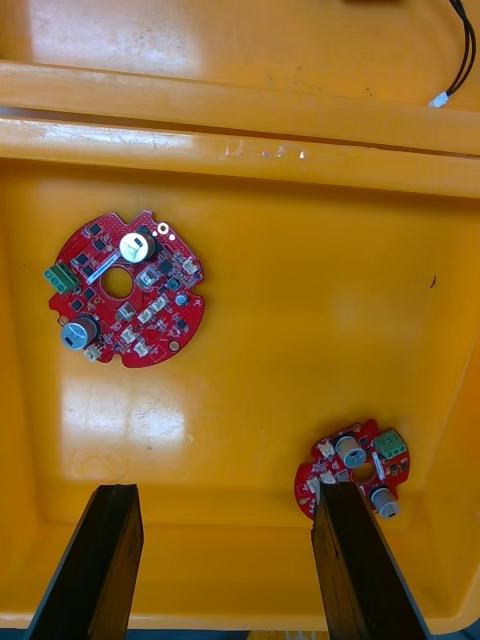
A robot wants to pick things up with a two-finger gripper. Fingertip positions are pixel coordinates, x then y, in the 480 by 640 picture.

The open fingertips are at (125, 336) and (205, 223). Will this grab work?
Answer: No

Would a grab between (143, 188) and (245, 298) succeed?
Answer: No

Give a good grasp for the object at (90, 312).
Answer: [[50, 290], [170, 204]]

